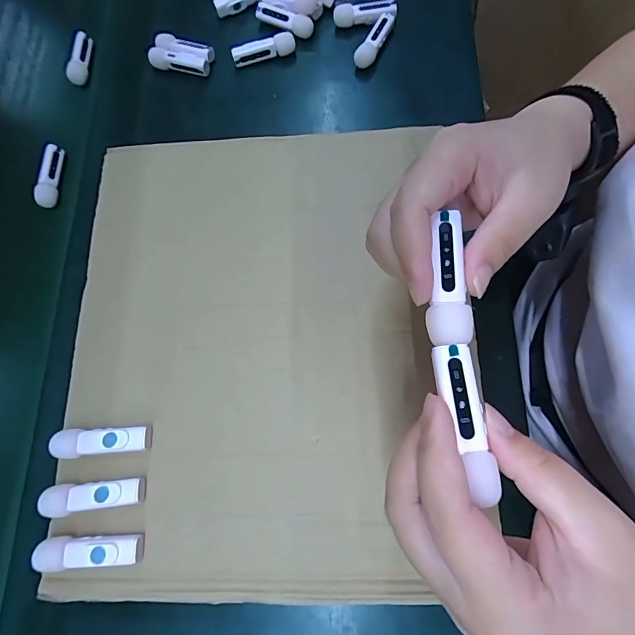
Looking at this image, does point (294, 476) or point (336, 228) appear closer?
point (294, 476)

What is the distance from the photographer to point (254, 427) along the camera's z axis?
266 mm

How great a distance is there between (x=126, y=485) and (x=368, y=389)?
17.4cm

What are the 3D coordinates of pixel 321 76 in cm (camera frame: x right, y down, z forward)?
(0.4, -25.3, 39.6)

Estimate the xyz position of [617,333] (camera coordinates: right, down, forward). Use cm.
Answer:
(18.0, 1.0, 22.6)

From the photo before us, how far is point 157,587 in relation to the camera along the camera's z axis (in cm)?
24.2

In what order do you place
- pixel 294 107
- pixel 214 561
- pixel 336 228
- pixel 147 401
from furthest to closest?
pixel 294 107, pixel 336 228, pixel 147 401, pixel 214 561

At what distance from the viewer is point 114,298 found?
0.950 ft

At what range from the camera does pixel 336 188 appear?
0.308m

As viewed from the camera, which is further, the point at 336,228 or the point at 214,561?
the point at 336,228

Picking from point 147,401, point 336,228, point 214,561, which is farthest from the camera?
point 336,228

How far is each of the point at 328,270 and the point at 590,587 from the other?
22.3 centimetres

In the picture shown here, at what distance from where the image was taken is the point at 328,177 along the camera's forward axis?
311mm

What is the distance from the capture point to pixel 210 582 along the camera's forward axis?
241mm

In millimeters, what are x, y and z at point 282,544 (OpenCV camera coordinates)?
(-22, 147, 245)

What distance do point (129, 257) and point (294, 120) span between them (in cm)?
21.5

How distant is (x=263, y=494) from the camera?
0.254m

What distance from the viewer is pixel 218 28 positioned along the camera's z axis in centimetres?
42.7

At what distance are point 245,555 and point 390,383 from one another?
14.8 centimetres

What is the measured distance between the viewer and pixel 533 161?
17.8cm

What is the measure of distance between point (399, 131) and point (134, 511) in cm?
35.0

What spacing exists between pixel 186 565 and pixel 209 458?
66mm

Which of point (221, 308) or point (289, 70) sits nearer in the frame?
point (221, 308)
